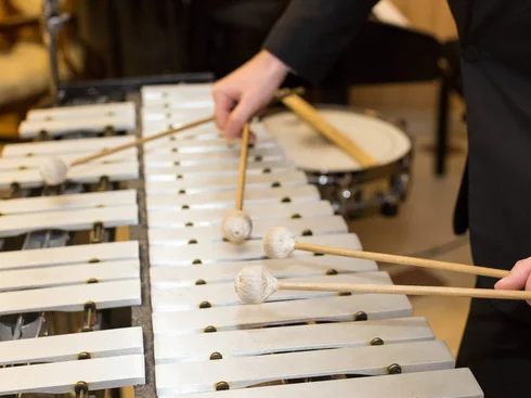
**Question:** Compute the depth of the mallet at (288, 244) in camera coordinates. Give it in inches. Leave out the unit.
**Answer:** 48.6

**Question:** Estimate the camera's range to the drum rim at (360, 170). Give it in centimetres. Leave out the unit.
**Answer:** 198.0

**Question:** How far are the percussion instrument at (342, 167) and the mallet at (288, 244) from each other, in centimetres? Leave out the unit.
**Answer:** 81.9

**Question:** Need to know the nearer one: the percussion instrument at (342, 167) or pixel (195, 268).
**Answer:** pixel (195, 268)

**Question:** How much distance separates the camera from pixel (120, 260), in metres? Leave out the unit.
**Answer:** 1.327

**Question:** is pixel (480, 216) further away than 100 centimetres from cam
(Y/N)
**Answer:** Y.

